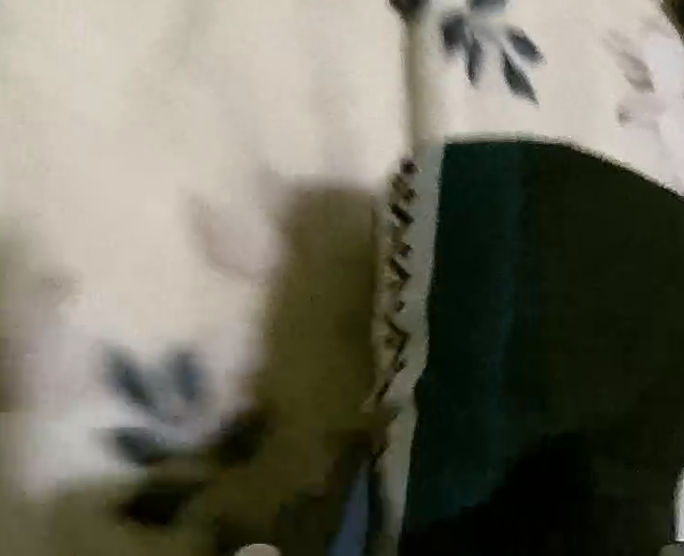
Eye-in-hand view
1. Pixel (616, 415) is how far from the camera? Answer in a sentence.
Relative to the camera, pixel (616, 415) sits at a depth of 101 millimetres.
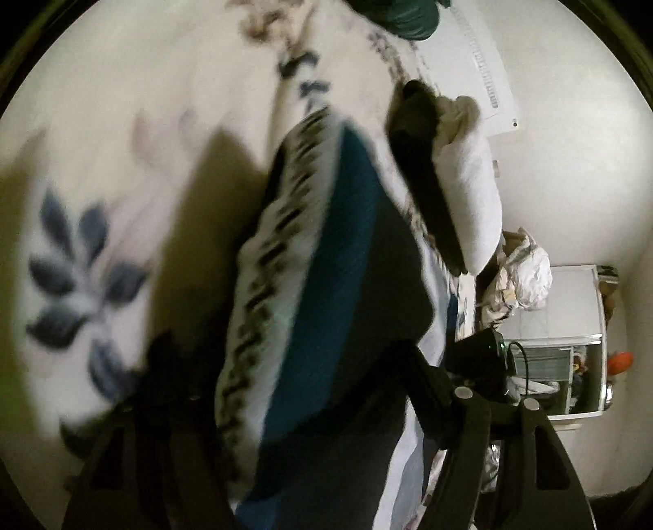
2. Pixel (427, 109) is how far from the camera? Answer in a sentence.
Relative to the camera, pixel (427, 109) sits at a depth of 275 millimetres.
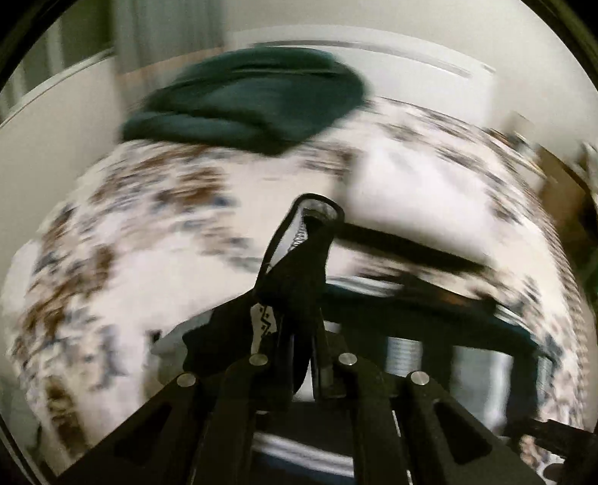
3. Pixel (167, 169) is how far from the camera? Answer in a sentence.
Relative to the camera, pixel (167, 169) sits at a depth of 529 millimetres.
